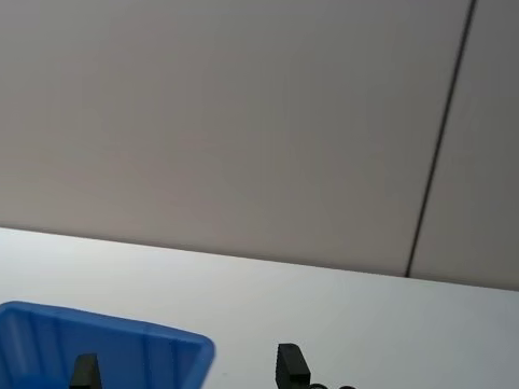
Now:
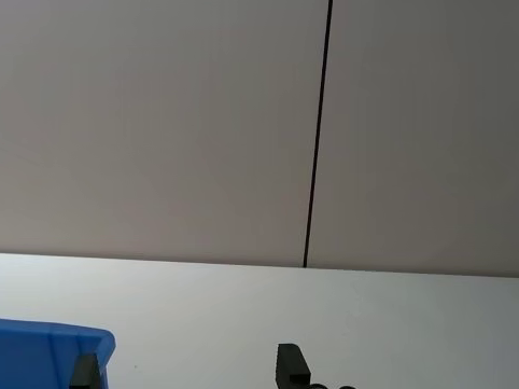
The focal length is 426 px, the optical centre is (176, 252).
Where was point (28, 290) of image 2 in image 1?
[109, 279]
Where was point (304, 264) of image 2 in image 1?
[407, 272]
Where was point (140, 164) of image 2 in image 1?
[233, 154]
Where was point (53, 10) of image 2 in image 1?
out of view
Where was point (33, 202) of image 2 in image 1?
[118, 188]
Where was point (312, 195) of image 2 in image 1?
[427, 198]
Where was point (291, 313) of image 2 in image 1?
[396, 329]
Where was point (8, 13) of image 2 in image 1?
out of view
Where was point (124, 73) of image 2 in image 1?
[225, 55]
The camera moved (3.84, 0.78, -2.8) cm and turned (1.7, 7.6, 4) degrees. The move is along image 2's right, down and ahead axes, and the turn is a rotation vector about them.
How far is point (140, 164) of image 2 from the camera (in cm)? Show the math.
In image 1: (233, 154)
Lens distortion: small
Without the rotation = (233, 154) rotated by (-1.7, -7.6, -4) degrees = (170, 166)
Parallax in x = 170 - 140 = 30 px
Pixels from centre = 170 - 176 = -6 px
Depth = (focal length * move right - pixels from centre * move ahead) / parallax = (426 * 3.84 - (-6) * (-2.8)) / 30 = (1635.84 - 16.8) / 30 = 1619.04 / 30 = 54.0 cm
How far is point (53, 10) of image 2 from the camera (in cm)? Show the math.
In image 1: out of view, so can't triangulate
Estimated depth ~ 48.4 cm
